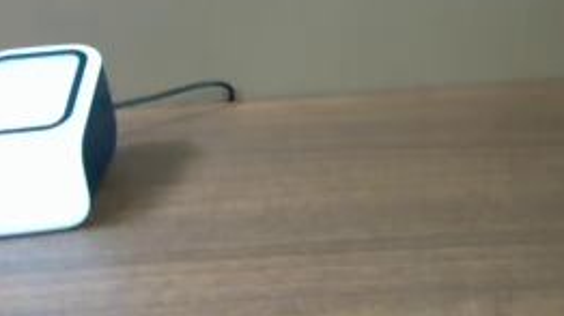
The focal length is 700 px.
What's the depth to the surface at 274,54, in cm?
roughly 62.5 cm

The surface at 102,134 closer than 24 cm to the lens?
no

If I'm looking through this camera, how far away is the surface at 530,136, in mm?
roughly 515 mm

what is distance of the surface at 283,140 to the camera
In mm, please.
roughly 566 mm

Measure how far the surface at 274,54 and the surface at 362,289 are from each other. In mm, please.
roughly 287 mm

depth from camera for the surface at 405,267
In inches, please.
roughly 15.9 in

